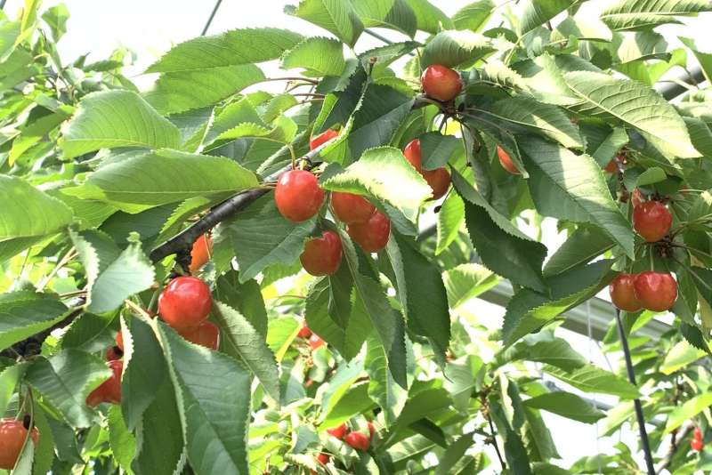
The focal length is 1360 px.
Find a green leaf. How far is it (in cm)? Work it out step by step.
Location: (166, 179)
Endpoints: (65, 189), (254, 173)
Size in pixels = sqrt((254 - 65)^2 + (189 - 173)^2) = 190 px
Real size: about 8.3 cm
Depth = focal length * real size / size in pixels = 1360 * 8.3 / 190 = 59.4 cm
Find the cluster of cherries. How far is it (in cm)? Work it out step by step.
Location: (647, 280)
Endpoints: (642, 309), (652, 200)
Size in pixels = sqrt((652 - 642)^2 + (309 - 200)^2) = 109 px
Real size: about 6.2 cm
Depth = focal length * real size / size in pixels = 1360 * 6.2 / 109 = 77.4 cm
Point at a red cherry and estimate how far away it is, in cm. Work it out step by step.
Location: (185, 302)
Endpoints: (165, 322), (205, 283)
Size in pixels = sqrt((205 - 165)^2 + (322 - 283)^2) = 56 px
Real size: about 2.5 cm
Depth = focal length * real size / size in pixels = 1360 * 2.5 / 56 = 60.7 cm
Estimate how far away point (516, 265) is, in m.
0.694
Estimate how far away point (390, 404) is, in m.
0.934
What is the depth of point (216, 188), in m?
0.610
